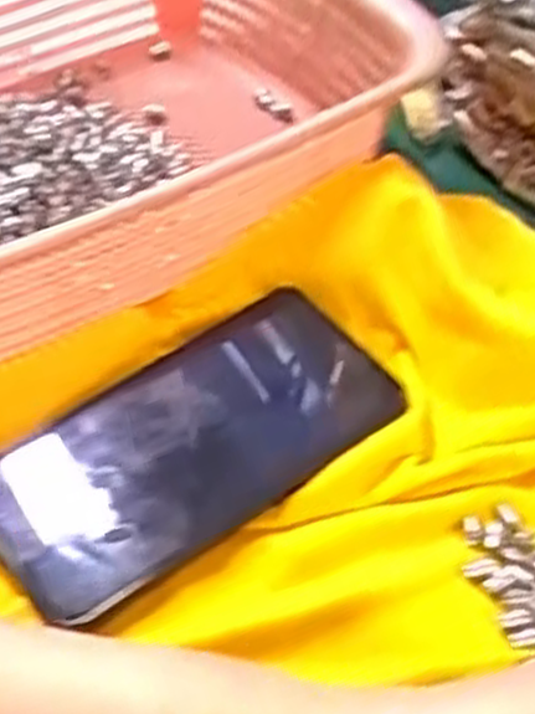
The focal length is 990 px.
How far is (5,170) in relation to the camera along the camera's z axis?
45.7 centimetres

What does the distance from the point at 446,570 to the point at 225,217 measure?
169mm

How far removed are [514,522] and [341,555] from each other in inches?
2.53

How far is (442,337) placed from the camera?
0.403 m

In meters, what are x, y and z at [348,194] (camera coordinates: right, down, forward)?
(0.032, -0.064, 0.422)

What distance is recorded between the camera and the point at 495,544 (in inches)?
14.05

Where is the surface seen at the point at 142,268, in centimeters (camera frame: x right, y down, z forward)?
(-5.1, -3.4, 40.9)

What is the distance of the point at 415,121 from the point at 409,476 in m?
0.230

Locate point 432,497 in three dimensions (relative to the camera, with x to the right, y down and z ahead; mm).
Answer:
(62, 53, 370)

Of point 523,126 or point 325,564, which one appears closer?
point 325,564

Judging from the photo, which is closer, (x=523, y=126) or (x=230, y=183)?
(x=230, y=183)

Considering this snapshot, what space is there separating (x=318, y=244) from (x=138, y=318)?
3.17 inches

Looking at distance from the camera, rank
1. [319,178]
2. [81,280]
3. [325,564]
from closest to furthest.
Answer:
[325,564] → [81,280] → [319,178]

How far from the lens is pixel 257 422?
1.230 ft

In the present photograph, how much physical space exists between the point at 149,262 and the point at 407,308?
0.105 m

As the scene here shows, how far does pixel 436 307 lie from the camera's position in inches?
15.81

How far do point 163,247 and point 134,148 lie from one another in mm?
109

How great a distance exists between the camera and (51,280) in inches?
14.92

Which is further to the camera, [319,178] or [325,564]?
[319,178]

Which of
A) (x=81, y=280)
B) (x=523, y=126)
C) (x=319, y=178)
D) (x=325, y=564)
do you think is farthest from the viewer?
(x=523, y=126)

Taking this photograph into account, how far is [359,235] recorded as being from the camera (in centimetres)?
41.4

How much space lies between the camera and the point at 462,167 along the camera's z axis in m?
0.546

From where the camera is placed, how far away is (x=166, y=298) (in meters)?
0.431
